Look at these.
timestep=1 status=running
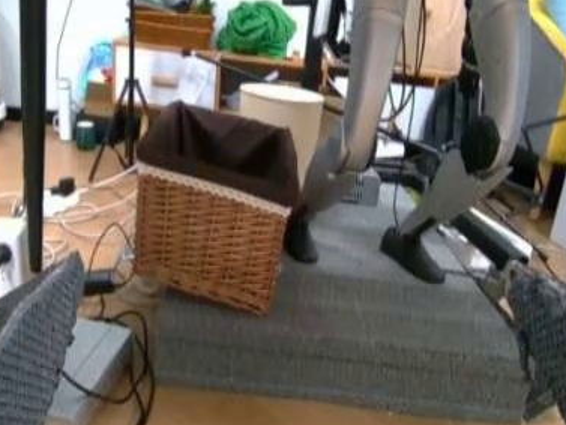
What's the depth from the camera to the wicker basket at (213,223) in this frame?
around 92.7 centimeters

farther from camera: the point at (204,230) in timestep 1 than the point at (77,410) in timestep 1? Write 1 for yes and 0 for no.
1

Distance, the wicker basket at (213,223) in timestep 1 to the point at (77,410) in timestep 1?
around 35.4 centimeters

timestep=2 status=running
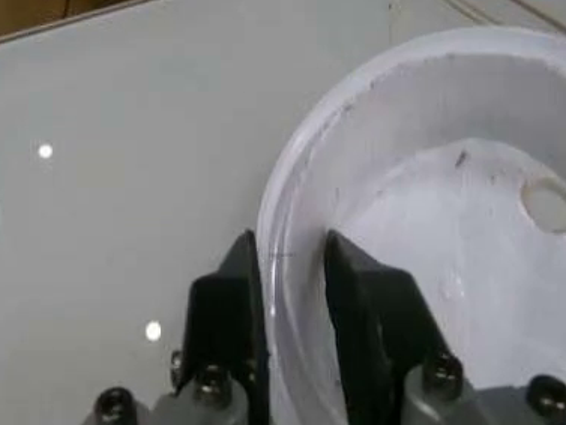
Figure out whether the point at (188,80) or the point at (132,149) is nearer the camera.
the point at (132,149)

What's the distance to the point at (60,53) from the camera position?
around 16.4 centimeters

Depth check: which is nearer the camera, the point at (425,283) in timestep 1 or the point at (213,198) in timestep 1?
the point at (213,198) in timestep 1

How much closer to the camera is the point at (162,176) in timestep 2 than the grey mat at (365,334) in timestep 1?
83.7 centimeters

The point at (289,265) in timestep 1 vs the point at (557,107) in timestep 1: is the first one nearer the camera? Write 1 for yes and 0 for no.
1

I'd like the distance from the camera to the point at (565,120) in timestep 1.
around 197.9 centimeters

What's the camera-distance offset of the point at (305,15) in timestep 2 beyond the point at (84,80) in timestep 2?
around 4.3 centimeters

